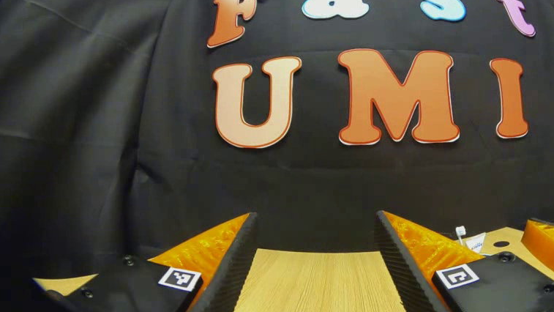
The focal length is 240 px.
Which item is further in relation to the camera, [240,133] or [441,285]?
[240,133]

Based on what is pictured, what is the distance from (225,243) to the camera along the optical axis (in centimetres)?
12.4

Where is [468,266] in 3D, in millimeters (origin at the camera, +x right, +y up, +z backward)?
(75, -58, -62)

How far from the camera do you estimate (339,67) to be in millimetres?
489

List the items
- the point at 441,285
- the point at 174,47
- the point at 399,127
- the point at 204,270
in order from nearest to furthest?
the point at 441,285, the point at 204,270, the point at 399,127, the point at 174,47

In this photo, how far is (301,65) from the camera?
1.718ft

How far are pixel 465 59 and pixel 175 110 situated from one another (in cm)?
79.7

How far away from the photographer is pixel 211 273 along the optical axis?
3.68 inches

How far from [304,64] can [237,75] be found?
18.4 cm

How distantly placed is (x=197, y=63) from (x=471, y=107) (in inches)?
29.30

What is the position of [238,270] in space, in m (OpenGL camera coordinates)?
(-0.024, -0.073, -0.116)

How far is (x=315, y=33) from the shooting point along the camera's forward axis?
509 mm

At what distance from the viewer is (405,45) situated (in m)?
0.42

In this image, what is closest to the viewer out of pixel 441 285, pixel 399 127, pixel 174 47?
pixel 441 285

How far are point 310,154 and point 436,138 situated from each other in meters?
0.29

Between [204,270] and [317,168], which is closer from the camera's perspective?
[204,270]

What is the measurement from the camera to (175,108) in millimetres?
629

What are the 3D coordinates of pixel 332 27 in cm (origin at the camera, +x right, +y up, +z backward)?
(13.0, 36.1, -48.8)

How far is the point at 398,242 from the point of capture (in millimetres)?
105

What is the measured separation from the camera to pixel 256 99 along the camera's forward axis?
1.851 ft

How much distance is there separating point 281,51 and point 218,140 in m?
0.31

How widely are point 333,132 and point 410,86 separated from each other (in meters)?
0.21

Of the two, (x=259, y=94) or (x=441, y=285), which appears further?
(x=259, y=94)
